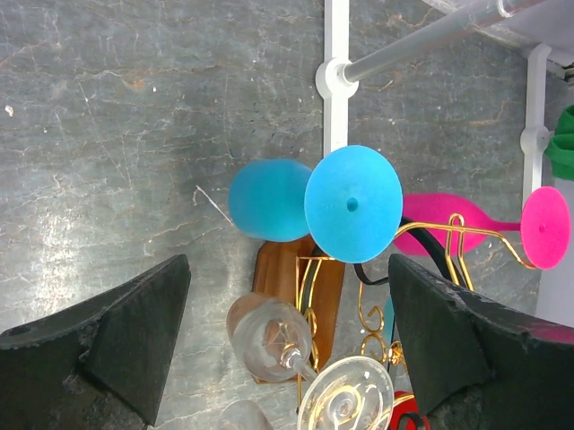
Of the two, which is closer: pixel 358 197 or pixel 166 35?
pixel 358 197

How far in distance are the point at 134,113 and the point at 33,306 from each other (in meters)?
0.237

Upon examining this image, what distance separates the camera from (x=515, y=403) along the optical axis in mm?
66

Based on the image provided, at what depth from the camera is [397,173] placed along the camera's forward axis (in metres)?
0.568

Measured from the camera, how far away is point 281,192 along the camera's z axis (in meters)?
0.288

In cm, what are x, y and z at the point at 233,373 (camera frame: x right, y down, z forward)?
(-7.9, 21.4, 46.8)

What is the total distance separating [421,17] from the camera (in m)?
0.571

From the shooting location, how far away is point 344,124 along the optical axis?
1.628 feet

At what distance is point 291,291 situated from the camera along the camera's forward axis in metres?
0.477

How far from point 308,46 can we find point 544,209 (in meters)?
0.356

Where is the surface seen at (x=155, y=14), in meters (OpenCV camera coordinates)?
(-0.160, -0.233, 0.403)

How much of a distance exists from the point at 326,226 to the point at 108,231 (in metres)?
0.292

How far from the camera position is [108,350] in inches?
3.27

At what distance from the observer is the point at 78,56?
37.4cm

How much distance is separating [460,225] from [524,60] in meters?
0.609

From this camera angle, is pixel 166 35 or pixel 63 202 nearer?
pixel 63 202

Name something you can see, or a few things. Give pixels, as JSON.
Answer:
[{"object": "clear glass", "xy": [269, 339]}, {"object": "blue glass", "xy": [309, 202]}]

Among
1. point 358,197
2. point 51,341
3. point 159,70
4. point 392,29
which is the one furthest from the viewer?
point 392,29
